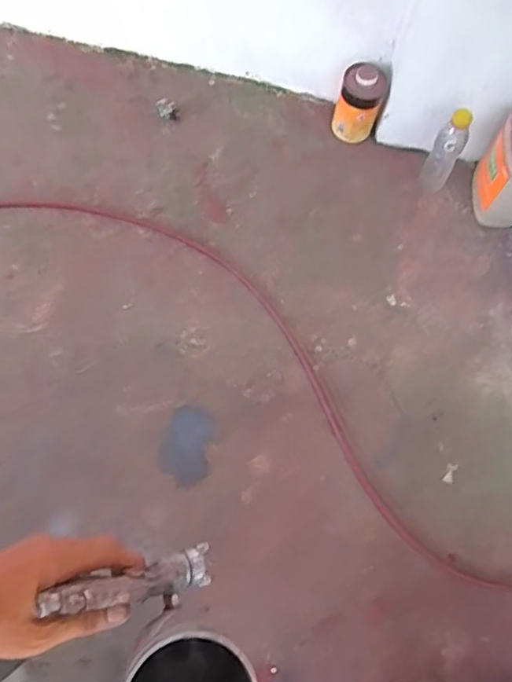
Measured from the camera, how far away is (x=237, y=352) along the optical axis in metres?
1.109

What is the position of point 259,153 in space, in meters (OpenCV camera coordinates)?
(0.010, -0.466, 1.314)

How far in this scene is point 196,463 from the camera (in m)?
1.012

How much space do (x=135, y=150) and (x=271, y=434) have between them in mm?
784

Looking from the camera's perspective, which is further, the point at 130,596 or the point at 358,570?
the point at 358,570

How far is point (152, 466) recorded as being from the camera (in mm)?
1010

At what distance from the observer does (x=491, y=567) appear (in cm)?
96.0

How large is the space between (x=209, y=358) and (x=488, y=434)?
2.011ft

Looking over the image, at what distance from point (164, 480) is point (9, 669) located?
400 millimetres

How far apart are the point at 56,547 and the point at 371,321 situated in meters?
0.895

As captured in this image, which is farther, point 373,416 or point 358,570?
point 373,416

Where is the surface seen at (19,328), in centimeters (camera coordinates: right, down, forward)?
(-50.6, -2.7, 112.0)

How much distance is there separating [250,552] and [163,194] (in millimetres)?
832

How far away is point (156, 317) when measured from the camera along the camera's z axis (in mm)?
1135

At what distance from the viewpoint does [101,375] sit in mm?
1087

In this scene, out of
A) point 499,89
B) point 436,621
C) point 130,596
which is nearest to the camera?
point 130,596

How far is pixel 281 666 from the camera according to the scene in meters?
0.894

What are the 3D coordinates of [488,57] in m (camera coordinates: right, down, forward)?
(0.494, -0.602, 1.121)

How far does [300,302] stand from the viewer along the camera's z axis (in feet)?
3.804

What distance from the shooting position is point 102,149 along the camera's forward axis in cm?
130.5

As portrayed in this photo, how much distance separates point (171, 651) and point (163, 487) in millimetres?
602

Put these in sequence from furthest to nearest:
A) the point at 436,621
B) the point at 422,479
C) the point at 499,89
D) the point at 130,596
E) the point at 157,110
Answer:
the point at 157,110 → the point at 499,89 → the point at 422,479 → the point at 436,621 → the point at 130,596

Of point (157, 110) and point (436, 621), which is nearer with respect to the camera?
point (436, 621)
